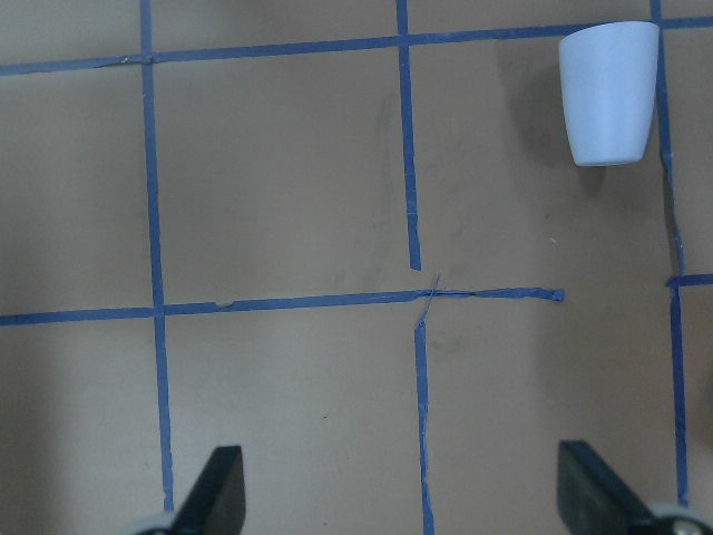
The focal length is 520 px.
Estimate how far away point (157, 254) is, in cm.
48.5
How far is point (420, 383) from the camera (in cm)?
48.0
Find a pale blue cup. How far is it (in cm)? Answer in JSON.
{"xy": [607, 60], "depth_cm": 41.1}
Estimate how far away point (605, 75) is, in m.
0.41
